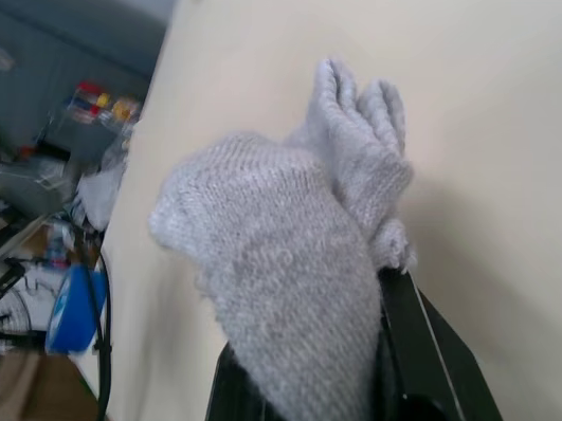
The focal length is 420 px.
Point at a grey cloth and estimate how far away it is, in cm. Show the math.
Position in the image: (250, 208)
Endpoints: (230, 343), (367, 250)
Size in the image = √((367 - 230)² + (343 - 250)²) = 166 px
Physical size ≈ 2.5 cm
Depth = focal length × physical size / size in the image = 420 × 2.5 / 166 = 6.3 cm
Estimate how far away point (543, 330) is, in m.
0.095
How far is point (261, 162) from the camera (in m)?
0.069
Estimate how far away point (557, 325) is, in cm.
9.3
